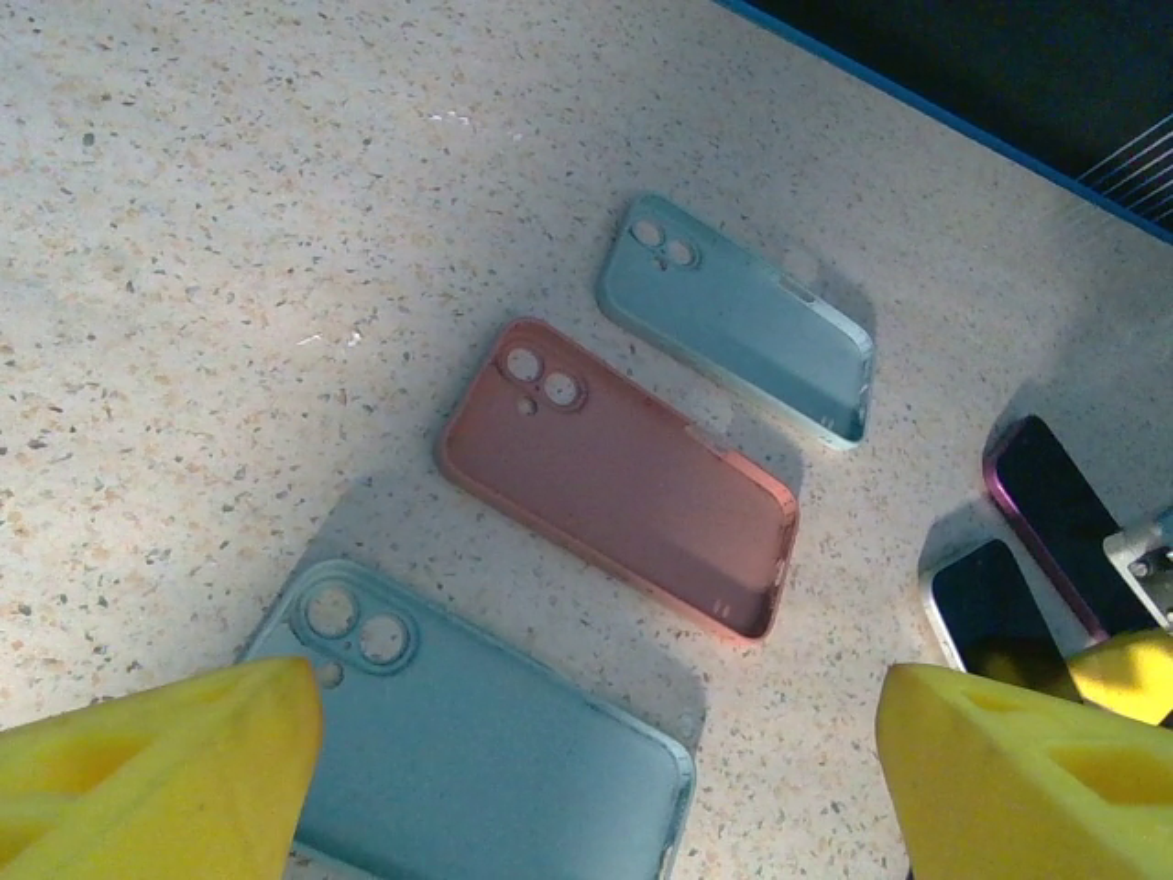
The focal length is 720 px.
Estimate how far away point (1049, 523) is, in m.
0.38
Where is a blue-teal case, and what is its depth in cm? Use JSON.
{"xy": [690, 292], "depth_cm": 33.5}
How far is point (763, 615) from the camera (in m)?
0.29
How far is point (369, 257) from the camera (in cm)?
27.0
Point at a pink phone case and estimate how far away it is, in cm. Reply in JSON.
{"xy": [552, 439], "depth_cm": 27.6}
